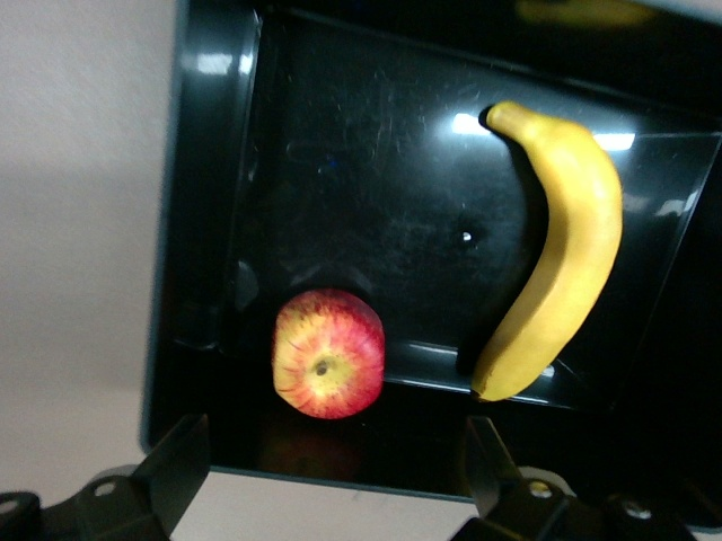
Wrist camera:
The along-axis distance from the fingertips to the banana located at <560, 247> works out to 10.7 centimetres.
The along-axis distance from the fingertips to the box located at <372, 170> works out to 12.0 centimetres.
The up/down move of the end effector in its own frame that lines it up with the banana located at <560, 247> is 7.0 centimetres up.
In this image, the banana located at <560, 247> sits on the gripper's right.
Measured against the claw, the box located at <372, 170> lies right.
